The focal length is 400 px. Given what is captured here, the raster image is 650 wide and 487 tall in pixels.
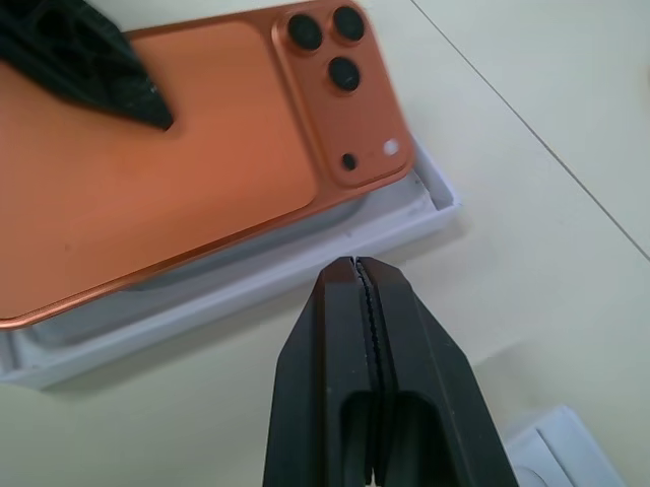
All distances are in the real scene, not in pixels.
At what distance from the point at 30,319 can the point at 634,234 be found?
10.48 inches

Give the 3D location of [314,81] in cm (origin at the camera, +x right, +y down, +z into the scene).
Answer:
(-0.2, -6.3, 15.6)

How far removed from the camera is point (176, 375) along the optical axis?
15.7 cm

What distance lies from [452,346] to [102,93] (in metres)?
0.118

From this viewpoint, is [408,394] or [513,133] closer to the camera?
[408,394]

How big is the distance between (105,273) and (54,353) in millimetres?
50

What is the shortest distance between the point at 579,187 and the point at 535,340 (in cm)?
9.9

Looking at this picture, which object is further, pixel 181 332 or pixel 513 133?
pixel 513 133

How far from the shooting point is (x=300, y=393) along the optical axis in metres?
0.060

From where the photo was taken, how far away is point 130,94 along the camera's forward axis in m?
0.122

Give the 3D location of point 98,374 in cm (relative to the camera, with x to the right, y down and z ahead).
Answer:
(-8.6, 5.1, 15.3)

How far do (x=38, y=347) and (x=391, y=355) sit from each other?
142 mm

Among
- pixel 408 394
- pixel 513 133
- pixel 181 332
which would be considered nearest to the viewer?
pixel 408 394

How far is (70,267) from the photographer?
0.118 meters

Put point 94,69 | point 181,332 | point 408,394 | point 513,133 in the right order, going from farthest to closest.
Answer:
point 513,133 → point 181,332 → point 94,69 → point 408,394

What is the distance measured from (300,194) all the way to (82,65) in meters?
0.079

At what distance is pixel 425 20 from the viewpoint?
0.267m

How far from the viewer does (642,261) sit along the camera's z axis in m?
0.199

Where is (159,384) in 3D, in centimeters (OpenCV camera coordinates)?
(-6.2, 5.5, 15.5)

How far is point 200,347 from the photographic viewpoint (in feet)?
0.531

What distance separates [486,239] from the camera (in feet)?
0.634

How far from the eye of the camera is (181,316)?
0.151m
